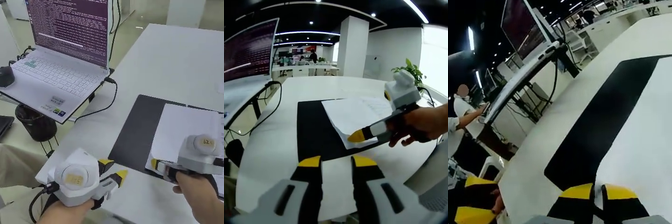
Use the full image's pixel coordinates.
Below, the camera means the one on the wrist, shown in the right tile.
For the spot at 531,179 and the spot at 666,176, which is farther from the camera? Answer: The spot at 531,179
Which is further into the scene, the spot at 639,52 or the folder at 603,117? Answer: The spot at 639,52
Say the depth of the spot at 532,130. Answer: Approximately 375 mm
Say whether the spot at 606,37 sits closer to the lens than the spot at 631,57 does. Write 1 for yes and 0 for no. Answer: 0
